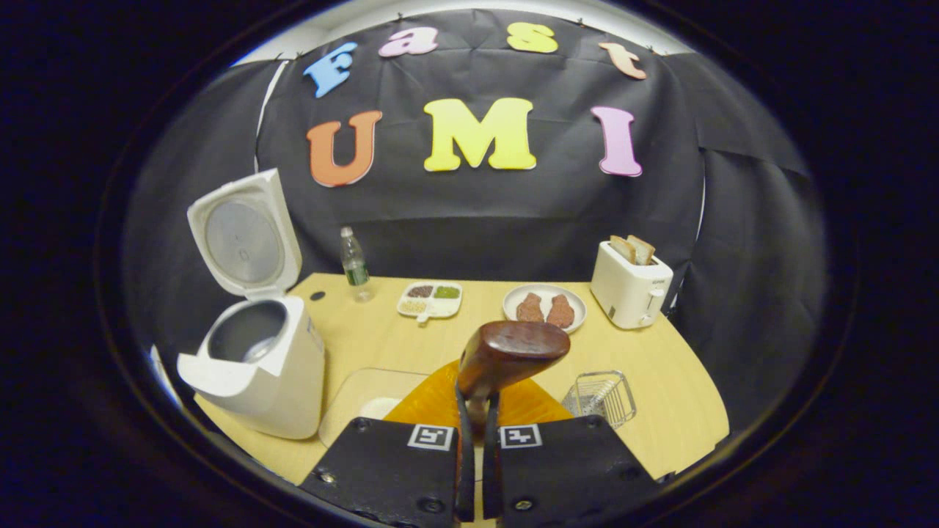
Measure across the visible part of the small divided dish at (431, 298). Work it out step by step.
True size ≈ 16.5 cm
Opposite edges: (398, 302), (461, 302)
Size in the image = 461 − 398 = 63 px
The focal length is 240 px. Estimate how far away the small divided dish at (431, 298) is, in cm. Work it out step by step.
Distance = focal length × true size ÷ size in the image = 240 × 16.5 ÷ 63 = 62.9 cm
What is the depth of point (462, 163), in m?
0.686
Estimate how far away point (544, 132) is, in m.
0.622
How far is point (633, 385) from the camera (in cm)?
30.2
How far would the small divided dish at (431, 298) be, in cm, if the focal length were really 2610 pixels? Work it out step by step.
Distance = focal length × true size ÷ size in the image = 2610 × 16.5 ÷ 63 = 683.6 cm
